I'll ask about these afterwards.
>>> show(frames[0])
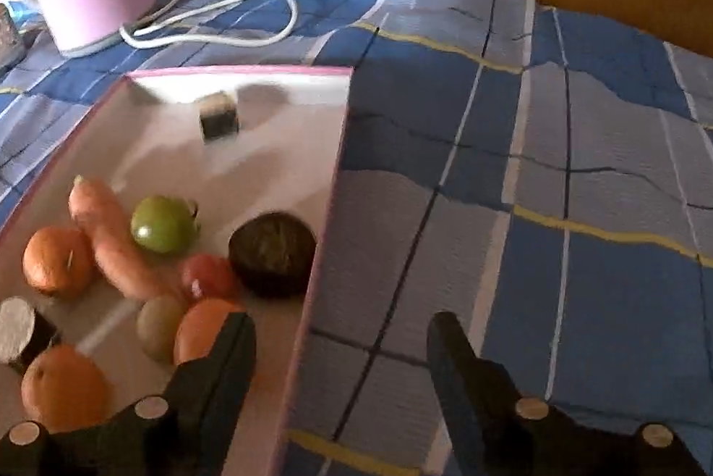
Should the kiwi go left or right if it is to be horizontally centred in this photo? Right
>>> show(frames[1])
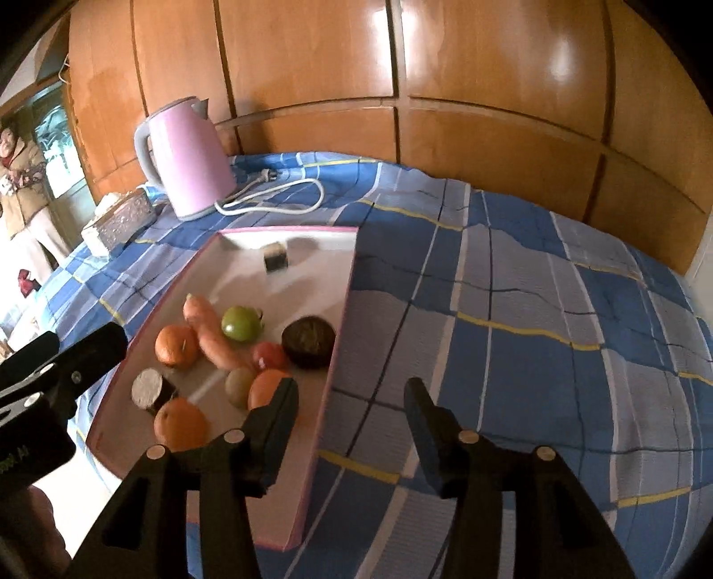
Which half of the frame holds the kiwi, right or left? Left
